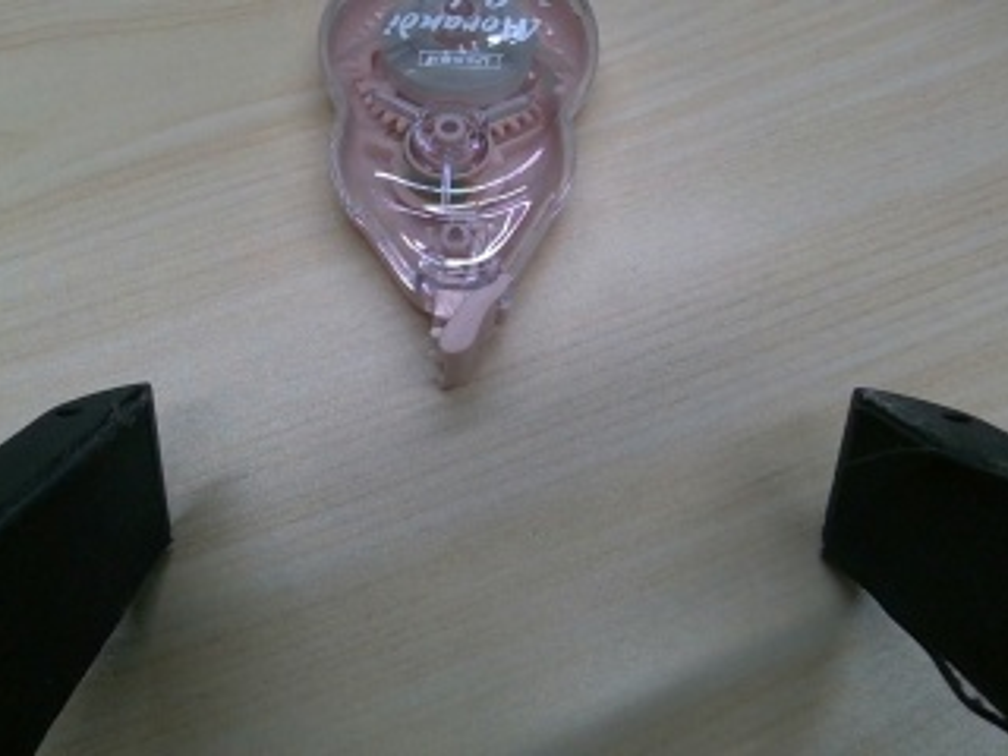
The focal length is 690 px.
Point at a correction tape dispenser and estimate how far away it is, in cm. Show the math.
Position in the image: (461, 74)
Endpoints: (338, 193), (565, 193)
Size in the image = 565 − 338 = 227 px
Actual size ≈ 3.9 cm
Depth = focal length × actual size / size in the image = 690 × 3.9 / 227 = 11.9 cm
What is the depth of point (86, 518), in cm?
7.0
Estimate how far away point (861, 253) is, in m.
0.119
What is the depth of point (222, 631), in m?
0.093
